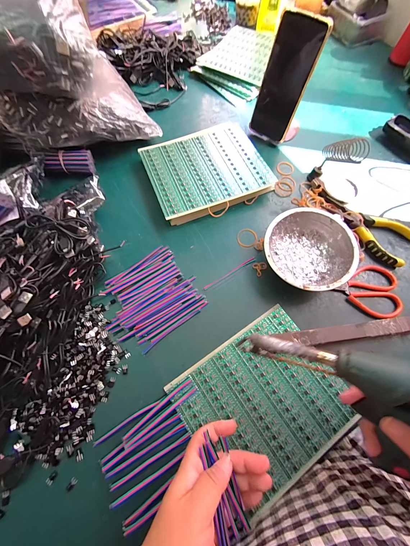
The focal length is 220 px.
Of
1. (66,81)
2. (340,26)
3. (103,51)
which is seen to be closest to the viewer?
(66,81)

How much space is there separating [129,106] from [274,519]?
0.599 meters

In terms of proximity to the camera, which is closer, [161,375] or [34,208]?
[161,375]

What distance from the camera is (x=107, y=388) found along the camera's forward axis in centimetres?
28.2

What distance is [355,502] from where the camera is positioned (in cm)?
20.2

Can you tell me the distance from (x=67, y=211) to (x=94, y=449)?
1.025 ft

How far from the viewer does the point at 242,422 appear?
0.272m

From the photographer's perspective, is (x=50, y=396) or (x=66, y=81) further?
(x=66, y=81)

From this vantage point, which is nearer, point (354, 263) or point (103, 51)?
point (354, 263)

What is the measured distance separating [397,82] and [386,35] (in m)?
0.182

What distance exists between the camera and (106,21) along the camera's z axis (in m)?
0.598

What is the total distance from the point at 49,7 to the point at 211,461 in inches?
21.04

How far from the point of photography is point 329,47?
0.596 meters

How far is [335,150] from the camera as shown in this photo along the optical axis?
376 mm

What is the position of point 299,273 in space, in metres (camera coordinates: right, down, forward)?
(0.146, 0.001, 0.346)

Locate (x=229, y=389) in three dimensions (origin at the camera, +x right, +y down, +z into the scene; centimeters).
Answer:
(3.1, 14.9, 28.5)

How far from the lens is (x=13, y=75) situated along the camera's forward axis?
0.911ft

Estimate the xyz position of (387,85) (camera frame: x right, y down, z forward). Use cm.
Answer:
(44.3, -45.4, 54.5)

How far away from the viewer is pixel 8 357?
0.275 meters

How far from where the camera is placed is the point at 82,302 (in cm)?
32.1

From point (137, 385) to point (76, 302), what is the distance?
0.142 metres

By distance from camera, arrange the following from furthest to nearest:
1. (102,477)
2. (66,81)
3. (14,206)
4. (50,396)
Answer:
(14,206) → (66,81) → (50,396) → (102,477)

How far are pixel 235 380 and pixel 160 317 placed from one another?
0.129 m
